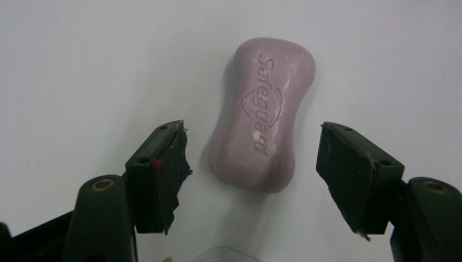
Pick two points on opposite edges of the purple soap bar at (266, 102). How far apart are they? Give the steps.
Actual span ≈ 9.1 cm
Opposite edges: (245, 188), (282, 40)
Span in pixels = √((282 − 245)² + (188 − 40)²) = 153 px
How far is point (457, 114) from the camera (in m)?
0.149
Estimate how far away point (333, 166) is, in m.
0.091
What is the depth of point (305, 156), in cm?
15.4
